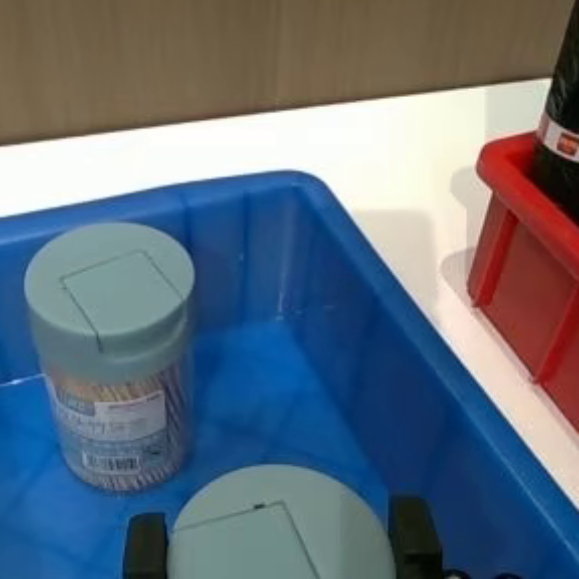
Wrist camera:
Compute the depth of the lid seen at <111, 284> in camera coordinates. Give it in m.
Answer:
approximately 0.224 m
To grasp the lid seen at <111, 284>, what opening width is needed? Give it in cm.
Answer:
approximately 4.4 cm
